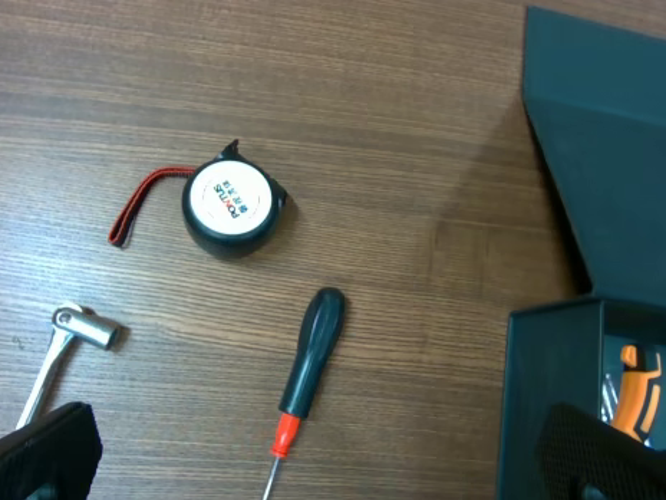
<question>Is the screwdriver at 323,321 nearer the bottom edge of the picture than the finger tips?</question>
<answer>No.</answer>
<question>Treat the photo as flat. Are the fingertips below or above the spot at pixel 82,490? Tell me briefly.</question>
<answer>In the photo, the fingertips are above the spot at pixel 82,490.</answer>
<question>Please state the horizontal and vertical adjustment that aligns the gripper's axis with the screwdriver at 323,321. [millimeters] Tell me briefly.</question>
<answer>You'd move 1 mm right and 77 mm down.</answer>
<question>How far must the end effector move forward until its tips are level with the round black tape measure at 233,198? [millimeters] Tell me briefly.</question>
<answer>Looks like 174 mm.</answer>
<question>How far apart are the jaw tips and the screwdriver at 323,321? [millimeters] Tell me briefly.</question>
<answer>My estimate: 173 mm.</answer>
